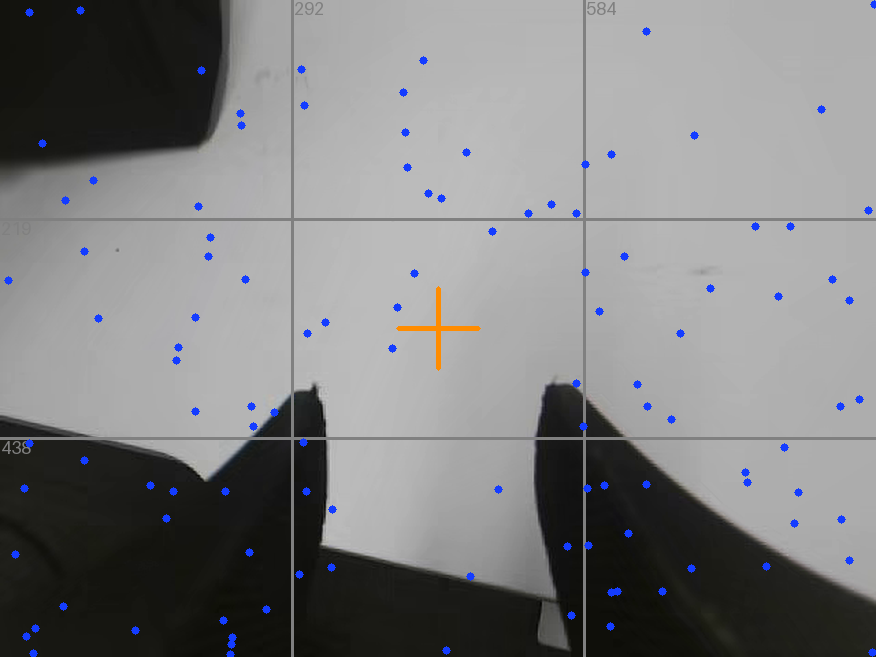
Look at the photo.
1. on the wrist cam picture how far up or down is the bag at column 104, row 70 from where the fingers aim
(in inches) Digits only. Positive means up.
1.5
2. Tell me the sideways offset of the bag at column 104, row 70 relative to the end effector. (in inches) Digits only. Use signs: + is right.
-6.4
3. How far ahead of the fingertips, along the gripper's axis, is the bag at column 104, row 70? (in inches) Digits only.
10.6
